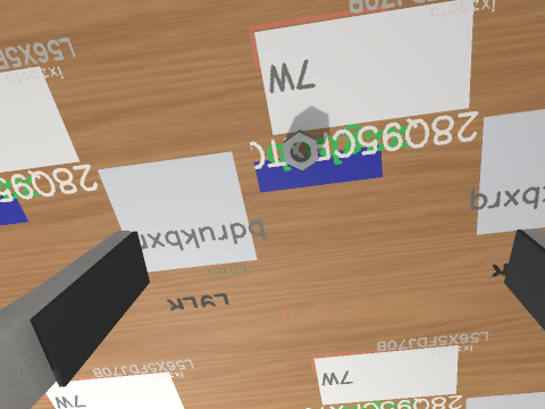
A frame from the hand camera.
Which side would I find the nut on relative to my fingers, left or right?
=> I'd say left.
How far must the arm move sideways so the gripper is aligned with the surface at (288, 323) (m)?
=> Close to 0.024 meters left.
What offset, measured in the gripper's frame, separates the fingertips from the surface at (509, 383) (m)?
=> Go 0.156 meters right, 0.190 meters down and 0.118 meters forward.
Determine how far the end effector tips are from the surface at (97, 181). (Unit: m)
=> About 0.182 meters from the surface at (97, 181).
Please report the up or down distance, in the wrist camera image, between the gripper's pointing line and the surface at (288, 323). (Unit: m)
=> Should be 0.129 meters down.
